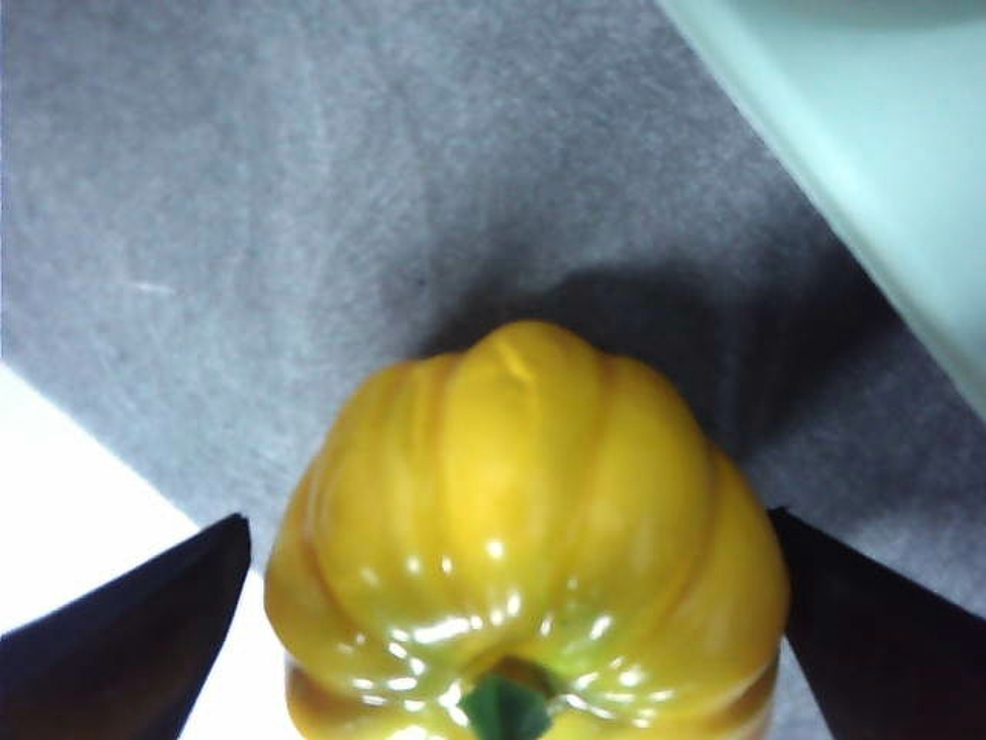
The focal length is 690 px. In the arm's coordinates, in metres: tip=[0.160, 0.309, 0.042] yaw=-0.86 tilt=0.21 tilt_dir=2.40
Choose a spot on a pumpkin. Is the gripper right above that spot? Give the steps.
Pumpkin: pixel (524, 523)
Going straight down, the gripper lands at: (511, 534)
Offset right in the picture: about 0.007 m
Offset up in the picture: about 0.023 m
Picture right, in the arm's axes = (cos(yaw), sin(yaw)) = (cos(-0.86), sin(-0.86)) = (0.652, -0.758)
Picture up, in the arm's axes = (-sin(yaw), cos(yaw)) = (0.758, 0.652)
Move = offset right * picture right + offset up * picture up = 0.007 * (0.652, -0.758) + 0.023 * (0.758, 0.652) = (0.022, 0.010) m
Target = tip + move = (0.160, 0.309) + (0.022, 0.010) = (0.182, 0.319) m
Distance to move = sqrt(0.022^2 + 0.010^2) = 0.024 m
Lined up (within 0.02 m)? 0.024 >= 0.02, so no
